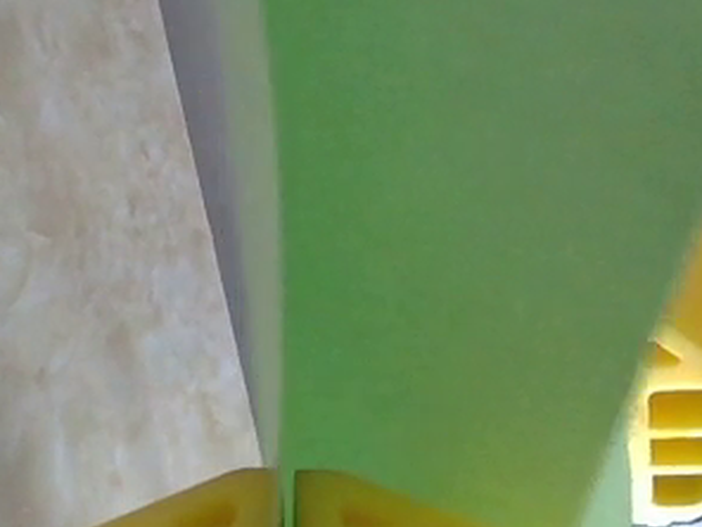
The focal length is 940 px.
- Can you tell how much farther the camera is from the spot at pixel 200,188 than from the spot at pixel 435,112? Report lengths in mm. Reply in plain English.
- Roughly 567 mm farther from the camera.
